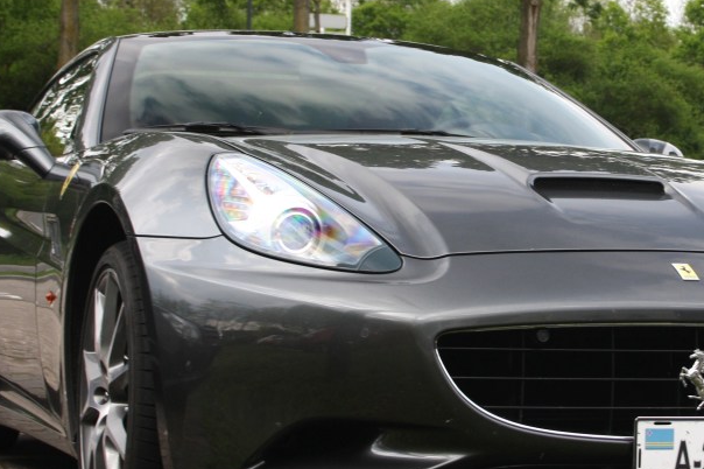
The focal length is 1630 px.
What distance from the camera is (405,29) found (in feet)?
202

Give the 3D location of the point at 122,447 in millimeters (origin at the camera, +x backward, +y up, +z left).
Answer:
(-3744, -476, 511)

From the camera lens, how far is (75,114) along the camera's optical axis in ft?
16.2

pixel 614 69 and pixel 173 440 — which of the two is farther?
pixel 614 69

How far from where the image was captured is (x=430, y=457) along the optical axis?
335cm

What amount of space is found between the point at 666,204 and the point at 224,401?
1.18 m

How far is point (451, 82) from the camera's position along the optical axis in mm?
5010

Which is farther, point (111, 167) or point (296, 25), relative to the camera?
point (296, 25)

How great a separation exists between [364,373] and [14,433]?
2.87m

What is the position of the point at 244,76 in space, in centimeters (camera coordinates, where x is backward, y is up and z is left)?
(-474, 46, 31)

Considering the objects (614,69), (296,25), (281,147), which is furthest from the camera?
(614,69)

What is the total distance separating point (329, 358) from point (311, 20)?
1539 inches

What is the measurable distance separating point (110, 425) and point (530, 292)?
110cm

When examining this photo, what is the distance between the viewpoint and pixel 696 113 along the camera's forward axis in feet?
188

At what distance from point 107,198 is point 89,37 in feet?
129

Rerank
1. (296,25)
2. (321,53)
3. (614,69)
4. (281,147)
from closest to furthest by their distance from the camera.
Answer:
(281,147) → (321,53) → (296,25) → (614,69)

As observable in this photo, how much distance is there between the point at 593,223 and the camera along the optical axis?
366 centimetres

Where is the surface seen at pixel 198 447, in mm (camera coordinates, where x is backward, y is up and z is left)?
(-3471, -444, 318)

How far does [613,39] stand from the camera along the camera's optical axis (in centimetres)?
6232

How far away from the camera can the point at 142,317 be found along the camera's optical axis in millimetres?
3581

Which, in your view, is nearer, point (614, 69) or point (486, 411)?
point (486, 411)

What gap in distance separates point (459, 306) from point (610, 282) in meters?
0.34

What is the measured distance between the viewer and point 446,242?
3496 mm
